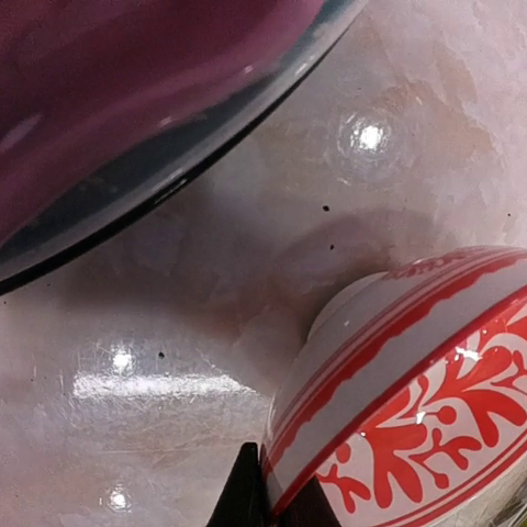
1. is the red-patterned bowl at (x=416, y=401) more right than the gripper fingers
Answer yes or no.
Yes.
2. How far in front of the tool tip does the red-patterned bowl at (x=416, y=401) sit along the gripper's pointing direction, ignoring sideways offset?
1.3 inches.
